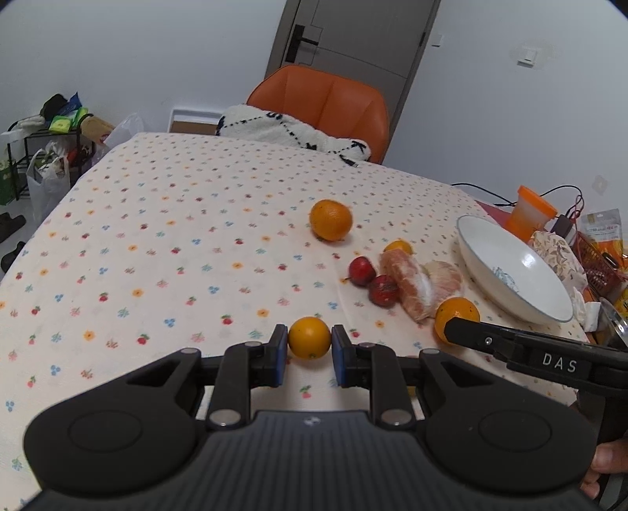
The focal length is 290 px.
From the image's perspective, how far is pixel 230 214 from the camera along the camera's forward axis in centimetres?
27.7

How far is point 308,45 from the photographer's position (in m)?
1.29

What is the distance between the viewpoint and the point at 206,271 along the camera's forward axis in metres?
0.21

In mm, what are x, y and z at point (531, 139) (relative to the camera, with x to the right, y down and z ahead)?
(847, -474, 818)

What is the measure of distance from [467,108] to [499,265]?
46.69 inches

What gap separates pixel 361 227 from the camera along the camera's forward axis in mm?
326

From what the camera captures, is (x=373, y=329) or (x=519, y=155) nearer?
(x=373, y=329)

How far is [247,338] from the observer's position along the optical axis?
0.17 metres

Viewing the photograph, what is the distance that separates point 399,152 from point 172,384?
185.7 cm

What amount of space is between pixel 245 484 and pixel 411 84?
2.00m

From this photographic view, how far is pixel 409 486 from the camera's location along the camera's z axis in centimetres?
3.8

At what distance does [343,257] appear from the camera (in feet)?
0.90

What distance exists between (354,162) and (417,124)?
1300mm

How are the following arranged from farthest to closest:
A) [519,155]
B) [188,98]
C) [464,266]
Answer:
[188,98]
[519,155]
[464,266]

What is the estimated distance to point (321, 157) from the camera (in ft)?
1.65

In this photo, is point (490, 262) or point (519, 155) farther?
point (519, 155)

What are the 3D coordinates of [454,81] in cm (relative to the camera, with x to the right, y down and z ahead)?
(75.0, -95.2, 118.4)

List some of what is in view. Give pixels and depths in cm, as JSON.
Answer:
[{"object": "flowery tablecloth", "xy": [157, 236], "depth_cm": 22.2}, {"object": "small orange", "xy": [309, 338], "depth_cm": 14.7}]
